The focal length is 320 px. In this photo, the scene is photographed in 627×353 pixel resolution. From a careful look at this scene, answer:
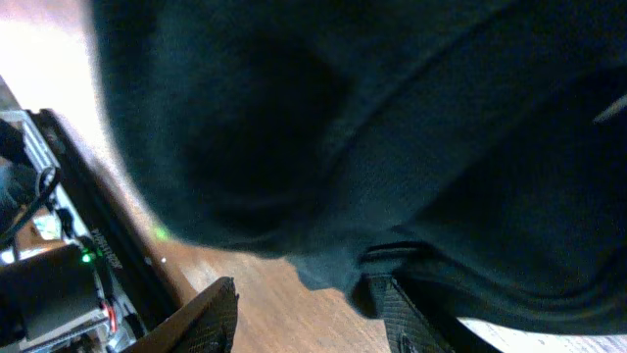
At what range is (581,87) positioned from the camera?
0.219ft

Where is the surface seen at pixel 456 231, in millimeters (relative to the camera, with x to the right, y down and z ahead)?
(38, 15, 82)

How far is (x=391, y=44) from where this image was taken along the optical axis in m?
0.069

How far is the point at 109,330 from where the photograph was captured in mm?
283

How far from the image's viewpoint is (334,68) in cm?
7.5

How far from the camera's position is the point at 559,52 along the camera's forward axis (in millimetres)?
63

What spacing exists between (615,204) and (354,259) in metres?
0.066

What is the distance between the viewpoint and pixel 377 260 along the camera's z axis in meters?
0.097

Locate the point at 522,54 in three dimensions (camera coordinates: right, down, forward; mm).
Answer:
(43, -25, 64)

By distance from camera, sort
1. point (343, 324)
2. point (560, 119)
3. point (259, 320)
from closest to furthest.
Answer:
1. point (560, 119)
2. point (343, 324)
3. point (259, 320)

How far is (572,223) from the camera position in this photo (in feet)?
0.245

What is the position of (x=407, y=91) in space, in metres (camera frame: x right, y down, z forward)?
(0.022, -0.019, 0.072)

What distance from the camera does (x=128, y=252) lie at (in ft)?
0.922

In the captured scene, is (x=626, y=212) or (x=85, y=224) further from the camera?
(x=85, y=224)

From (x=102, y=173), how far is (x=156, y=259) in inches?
4.10

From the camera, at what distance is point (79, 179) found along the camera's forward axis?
310mm

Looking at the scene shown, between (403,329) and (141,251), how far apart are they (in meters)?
0.274

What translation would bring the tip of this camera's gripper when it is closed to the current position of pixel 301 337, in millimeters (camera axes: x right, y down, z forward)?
(-5, 57, 85)

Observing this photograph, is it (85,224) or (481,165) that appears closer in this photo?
(481,165)

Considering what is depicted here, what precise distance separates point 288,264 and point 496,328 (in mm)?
98

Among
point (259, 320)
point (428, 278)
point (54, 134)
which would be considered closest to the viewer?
point (428, 278)

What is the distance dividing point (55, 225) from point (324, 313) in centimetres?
29.9

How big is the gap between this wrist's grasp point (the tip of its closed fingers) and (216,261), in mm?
138

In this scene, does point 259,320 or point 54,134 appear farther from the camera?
point 54,134

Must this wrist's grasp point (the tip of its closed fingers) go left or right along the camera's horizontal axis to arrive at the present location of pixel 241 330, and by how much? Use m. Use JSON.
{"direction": "left", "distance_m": 0.047}

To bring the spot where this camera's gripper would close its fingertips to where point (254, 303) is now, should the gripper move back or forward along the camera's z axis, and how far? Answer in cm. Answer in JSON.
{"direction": "forward", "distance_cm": 10.4}
